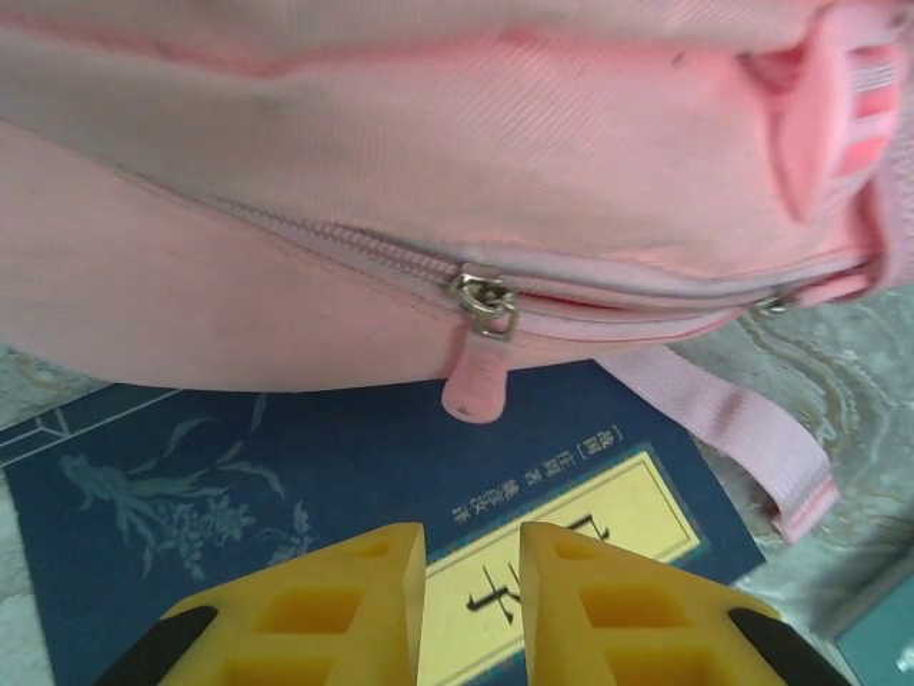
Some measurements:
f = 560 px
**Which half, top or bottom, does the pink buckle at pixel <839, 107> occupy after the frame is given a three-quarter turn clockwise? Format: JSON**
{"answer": "top"}

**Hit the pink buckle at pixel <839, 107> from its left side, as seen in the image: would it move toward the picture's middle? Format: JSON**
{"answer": "no"}

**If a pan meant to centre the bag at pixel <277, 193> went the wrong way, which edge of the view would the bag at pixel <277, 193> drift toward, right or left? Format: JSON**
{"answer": "left"}

